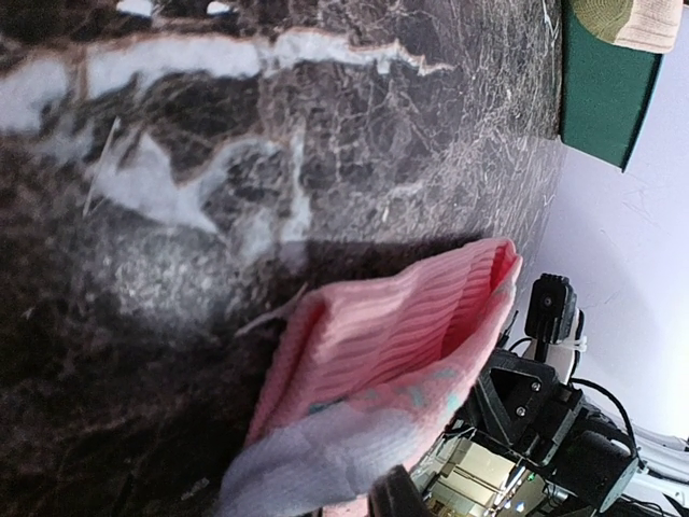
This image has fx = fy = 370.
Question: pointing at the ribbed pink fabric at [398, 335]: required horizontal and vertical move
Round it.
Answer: Just 0.02 metres to the right and 0.02 metres up.

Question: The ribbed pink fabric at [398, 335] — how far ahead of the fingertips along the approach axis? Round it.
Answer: Approximately 0.02 metres.

